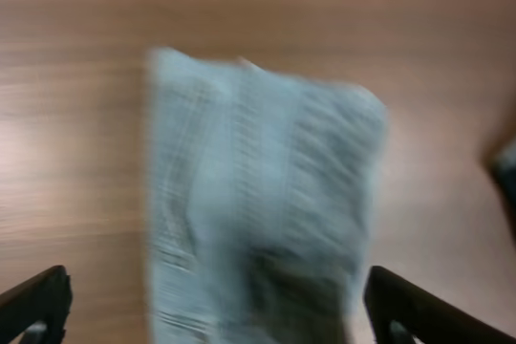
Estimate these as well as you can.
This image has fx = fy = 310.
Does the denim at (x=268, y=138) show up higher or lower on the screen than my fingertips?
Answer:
higher
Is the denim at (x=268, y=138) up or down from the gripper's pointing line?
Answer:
down
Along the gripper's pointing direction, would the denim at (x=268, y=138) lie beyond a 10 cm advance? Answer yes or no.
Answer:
yes
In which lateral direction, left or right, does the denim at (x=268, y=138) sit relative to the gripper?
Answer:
right
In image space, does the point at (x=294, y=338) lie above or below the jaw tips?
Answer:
below
